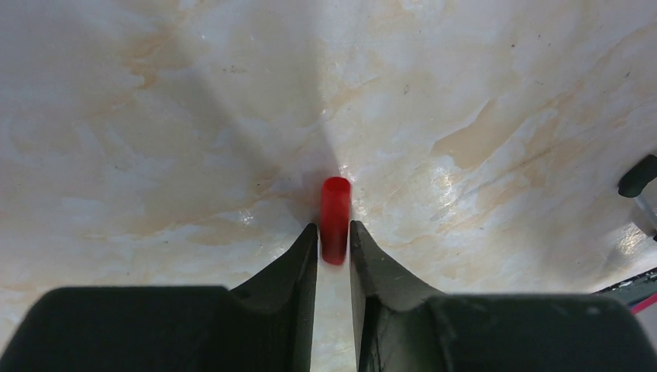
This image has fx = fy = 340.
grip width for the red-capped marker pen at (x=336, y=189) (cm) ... 1.2
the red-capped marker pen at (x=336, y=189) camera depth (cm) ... 12.9
